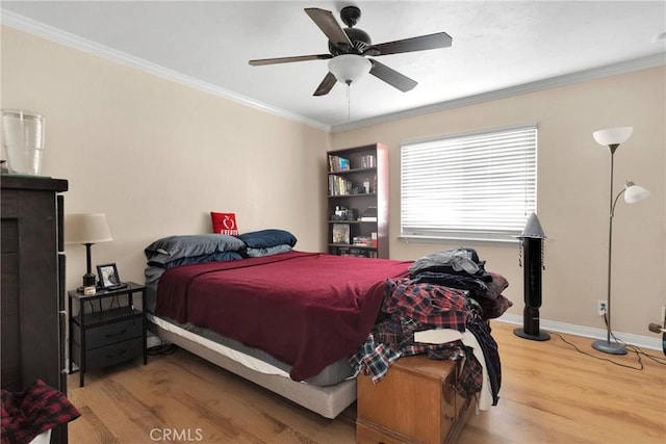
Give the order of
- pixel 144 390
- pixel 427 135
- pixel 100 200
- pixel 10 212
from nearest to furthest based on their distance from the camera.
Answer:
1. pixel 10 212
2. pixel 144 390
3. pixel 100 200
4. pixel 427 135

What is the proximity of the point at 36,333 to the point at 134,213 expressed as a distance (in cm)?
235

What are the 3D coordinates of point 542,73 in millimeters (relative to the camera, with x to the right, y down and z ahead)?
(2000, -1420, 3051)

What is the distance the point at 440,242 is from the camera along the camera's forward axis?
12.8 ft

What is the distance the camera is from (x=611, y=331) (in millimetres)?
2945

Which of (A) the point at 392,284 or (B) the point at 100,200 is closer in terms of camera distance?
(A) the point at 392,284

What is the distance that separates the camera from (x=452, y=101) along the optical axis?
376 cm

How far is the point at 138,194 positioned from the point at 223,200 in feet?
2.81

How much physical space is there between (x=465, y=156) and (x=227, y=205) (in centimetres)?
279

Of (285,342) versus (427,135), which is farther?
(427,135)

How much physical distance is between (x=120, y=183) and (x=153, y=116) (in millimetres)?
691

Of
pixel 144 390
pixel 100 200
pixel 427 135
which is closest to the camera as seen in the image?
pixel 144 390

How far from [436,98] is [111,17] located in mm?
3094

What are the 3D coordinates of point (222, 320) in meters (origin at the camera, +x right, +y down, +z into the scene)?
(-0.70, 0.63, 2.02)

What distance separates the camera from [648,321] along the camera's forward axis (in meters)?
2.80

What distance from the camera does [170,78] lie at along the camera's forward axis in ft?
9.92

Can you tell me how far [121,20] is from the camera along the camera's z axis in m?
2.23

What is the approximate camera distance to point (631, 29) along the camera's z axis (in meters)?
2.36

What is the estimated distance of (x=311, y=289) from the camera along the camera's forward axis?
6.04 ft

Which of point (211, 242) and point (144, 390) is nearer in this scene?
point (144, 390)

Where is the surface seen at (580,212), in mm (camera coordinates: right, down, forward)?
(2388, -90, 3090)

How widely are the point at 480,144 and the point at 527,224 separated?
1119 millimetres

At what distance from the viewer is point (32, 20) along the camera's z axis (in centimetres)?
223
